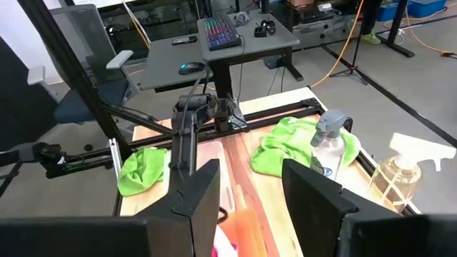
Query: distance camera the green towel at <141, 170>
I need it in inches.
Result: 29.1 in, roughly.
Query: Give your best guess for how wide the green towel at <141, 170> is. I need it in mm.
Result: I'd say 133 mm.
